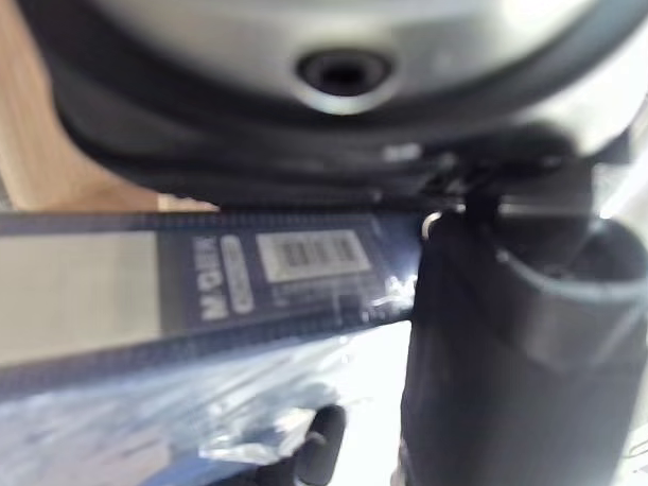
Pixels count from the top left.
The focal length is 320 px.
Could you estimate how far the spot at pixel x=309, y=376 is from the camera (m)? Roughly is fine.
Maybe 0.10 m.
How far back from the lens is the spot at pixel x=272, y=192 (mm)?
It's about 68 mm away.
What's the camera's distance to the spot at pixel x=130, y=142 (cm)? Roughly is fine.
About 6 cm.
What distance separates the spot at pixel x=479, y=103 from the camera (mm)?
Looks like 47 mm.
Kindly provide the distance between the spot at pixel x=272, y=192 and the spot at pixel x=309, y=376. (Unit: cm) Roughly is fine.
6 cm or so.
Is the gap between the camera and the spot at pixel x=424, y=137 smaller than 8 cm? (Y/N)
Y
